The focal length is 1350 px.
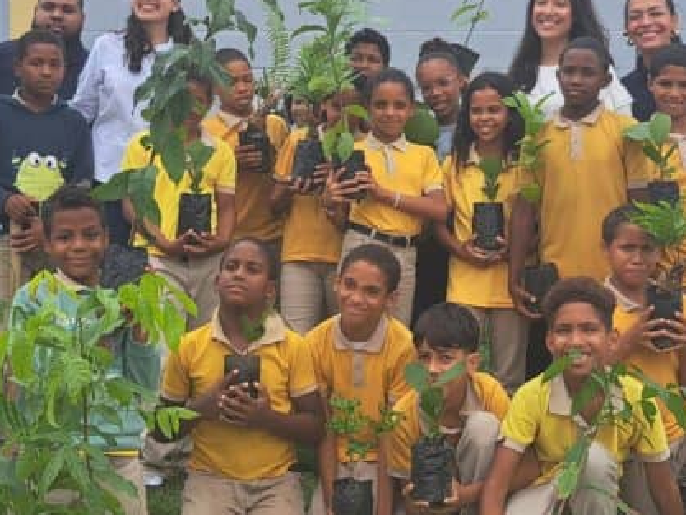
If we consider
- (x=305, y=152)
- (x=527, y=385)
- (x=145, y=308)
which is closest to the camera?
(x=145, y=308)

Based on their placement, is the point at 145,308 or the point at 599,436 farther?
the point at 599,436

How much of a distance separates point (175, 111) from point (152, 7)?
2173 millimetres

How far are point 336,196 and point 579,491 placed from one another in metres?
1.23

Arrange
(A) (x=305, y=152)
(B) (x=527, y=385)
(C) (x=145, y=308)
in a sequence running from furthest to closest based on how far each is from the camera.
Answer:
(A) (x=305, y=152), (B) (x=527, y=385), (C) (x=145, y=308)

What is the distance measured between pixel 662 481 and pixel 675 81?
130cm

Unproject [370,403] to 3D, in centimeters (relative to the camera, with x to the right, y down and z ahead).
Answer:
(8, 43, 398)

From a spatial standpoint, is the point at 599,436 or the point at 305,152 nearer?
the point at 599,436

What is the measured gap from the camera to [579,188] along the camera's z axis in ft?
14.1

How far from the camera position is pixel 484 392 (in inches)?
154

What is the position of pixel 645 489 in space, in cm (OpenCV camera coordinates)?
(89, 68, 401)

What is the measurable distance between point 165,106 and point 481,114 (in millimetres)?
1577

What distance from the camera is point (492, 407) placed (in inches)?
154

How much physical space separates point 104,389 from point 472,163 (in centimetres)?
194

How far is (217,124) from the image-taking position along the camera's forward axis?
4.79 metres

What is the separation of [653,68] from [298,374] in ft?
4.98

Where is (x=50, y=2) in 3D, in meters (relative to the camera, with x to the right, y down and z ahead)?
(-1.13, -0.98, 5.17)

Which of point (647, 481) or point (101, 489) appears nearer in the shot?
point (101, 489)

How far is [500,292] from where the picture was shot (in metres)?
4.41

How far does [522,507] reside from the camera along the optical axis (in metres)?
3.69

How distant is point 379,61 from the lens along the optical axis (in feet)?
16.5

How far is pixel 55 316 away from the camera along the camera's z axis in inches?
108

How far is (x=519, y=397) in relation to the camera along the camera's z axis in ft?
12.1
